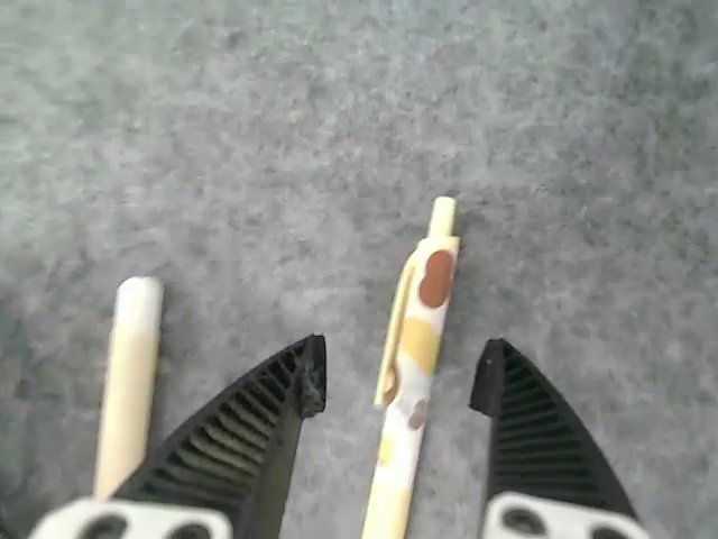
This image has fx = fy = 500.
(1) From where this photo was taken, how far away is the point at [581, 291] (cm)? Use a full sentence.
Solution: Seen from the camera, the point at [581, 291] lies at a depth of 13.7 cm.
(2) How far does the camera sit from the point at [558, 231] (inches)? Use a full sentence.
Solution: Seen from the camera, the point at [558, 231] lies at a depth of 5.5 in.
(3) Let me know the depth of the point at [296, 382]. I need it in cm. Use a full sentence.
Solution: Relative to the camera, the point at [296, 382] sits at a depth of 11.4 cm.
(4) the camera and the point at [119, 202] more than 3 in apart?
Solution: Yes
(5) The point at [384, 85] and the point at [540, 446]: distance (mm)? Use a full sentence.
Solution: The distance of the point at [384, 85] from the point at [540, 446] is about 105 mm.
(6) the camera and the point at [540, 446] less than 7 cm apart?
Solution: No
